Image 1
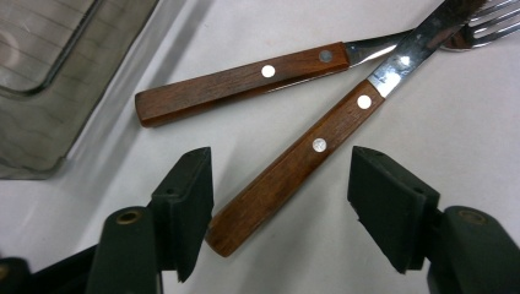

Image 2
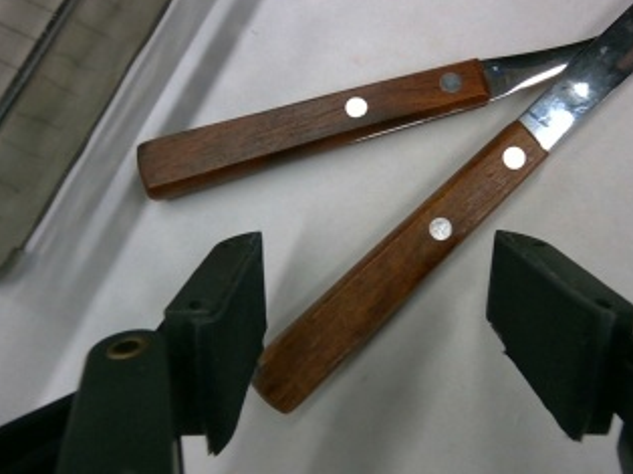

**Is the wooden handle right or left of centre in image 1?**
left

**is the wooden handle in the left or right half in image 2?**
left

